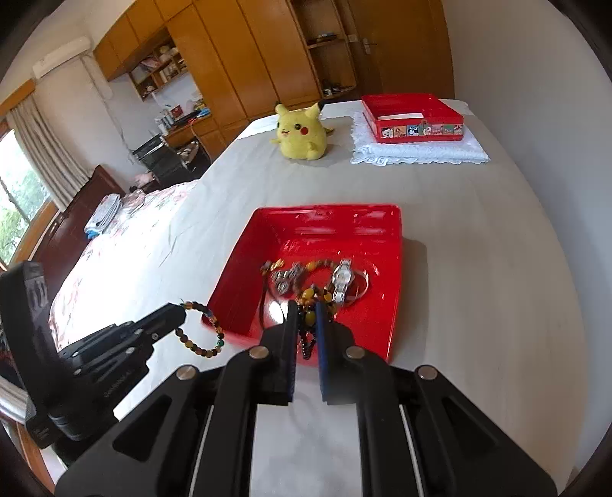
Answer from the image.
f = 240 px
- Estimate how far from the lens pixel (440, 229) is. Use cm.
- 35.2cm from the camera.
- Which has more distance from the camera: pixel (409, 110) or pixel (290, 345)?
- That would be pixel (409, 110).
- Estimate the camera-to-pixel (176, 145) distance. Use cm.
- About 223.0cm.
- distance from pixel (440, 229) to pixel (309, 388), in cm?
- I get 32.2cm.
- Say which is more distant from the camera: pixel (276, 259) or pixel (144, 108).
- The farther one is pixel (144, 108).
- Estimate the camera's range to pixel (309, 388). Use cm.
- Roughly 26.5cm from the viewpoint.
